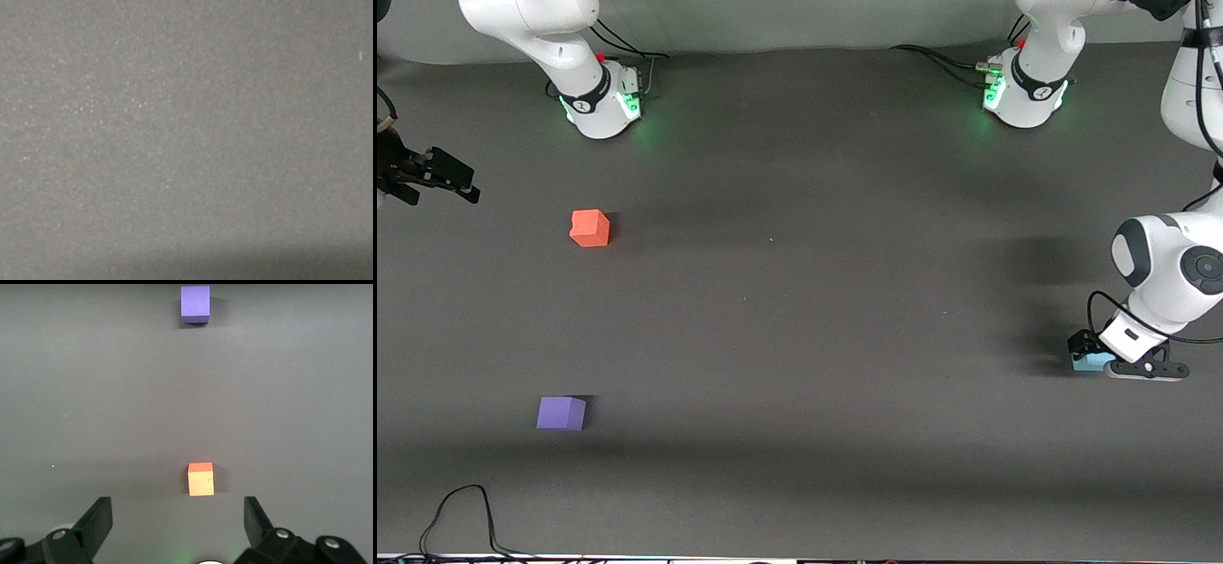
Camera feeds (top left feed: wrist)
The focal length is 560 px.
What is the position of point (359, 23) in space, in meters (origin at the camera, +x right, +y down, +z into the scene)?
(0.054, -0.036, 0.179)

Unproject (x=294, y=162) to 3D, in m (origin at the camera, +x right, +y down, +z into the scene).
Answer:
(0.034, 0.007, 0.174)

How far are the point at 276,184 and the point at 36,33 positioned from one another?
91 mm

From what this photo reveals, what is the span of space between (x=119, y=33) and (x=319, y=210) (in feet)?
0.28

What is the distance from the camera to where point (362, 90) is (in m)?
0.18

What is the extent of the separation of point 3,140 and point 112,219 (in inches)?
1.72

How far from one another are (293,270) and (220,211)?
29mm

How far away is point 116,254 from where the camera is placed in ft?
0.57

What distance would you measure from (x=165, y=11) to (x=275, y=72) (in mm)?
40

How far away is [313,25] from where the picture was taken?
0.588 feet

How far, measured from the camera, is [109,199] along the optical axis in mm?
175

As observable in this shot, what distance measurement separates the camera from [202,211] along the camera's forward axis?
173mm

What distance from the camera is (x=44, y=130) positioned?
0.18 metres

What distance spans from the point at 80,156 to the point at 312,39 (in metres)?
0.08

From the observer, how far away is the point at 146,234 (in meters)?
0.17

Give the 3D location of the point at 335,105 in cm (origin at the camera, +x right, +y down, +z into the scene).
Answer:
(4.7, -1.1, 17.6)

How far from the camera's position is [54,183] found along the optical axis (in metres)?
0.18

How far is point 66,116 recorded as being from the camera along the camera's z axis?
17.9cm
